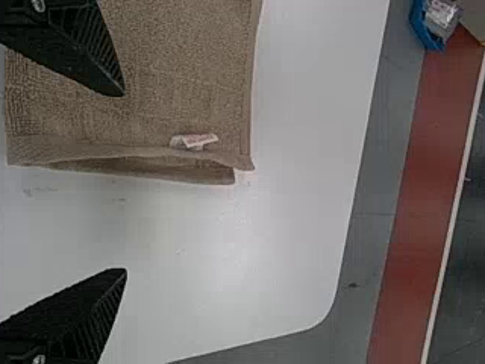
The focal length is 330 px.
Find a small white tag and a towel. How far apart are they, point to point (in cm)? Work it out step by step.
Small white tag: at (194, 141), depth ≈ 26.8 cm
Towel: at (175, 84), depth ≈ 25.0 cm
Offset in the image plane ≈ 4.3 cm
Depth offset = 26.8 - 25.0 = 1.8 cm
Distance = √(offset in the image plane² + depth offset²) = √(4.3² + 1.8²) = 4.7 cm
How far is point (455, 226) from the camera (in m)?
2.636
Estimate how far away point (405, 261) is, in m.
2.204
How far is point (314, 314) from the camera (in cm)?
38.7
